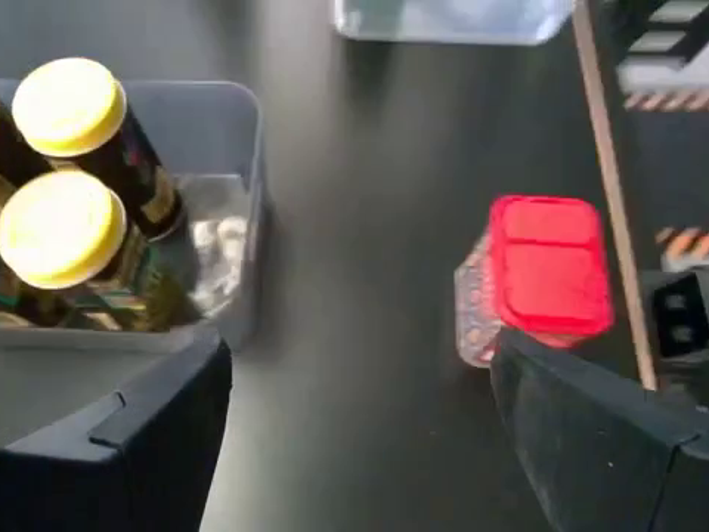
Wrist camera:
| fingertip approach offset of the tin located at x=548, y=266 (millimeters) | 101 |
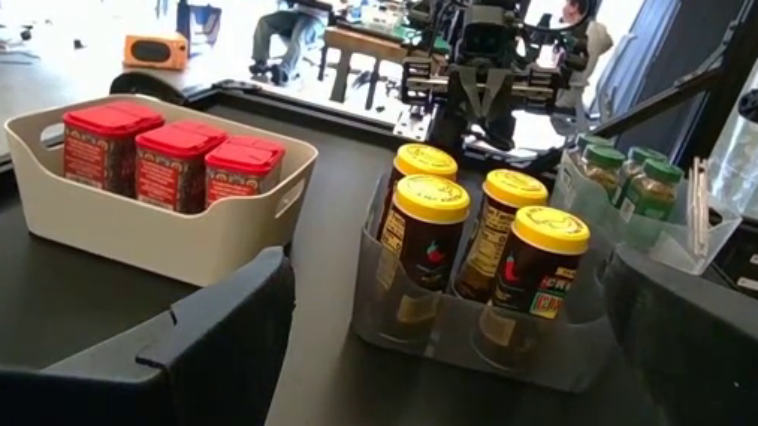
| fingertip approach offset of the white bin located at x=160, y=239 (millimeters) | 225 |
